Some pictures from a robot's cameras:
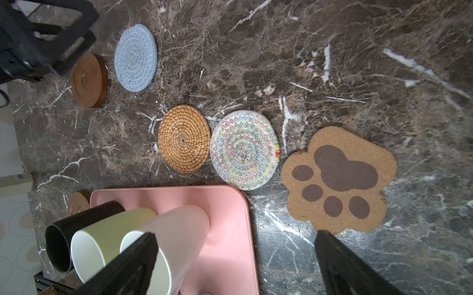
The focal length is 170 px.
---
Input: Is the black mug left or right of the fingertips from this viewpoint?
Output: Left.
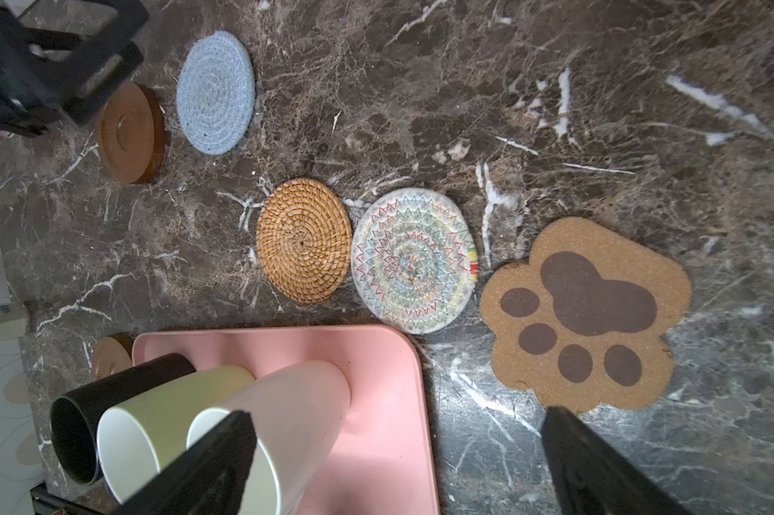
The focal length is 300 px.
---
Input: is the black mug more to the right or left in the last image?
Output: Left.
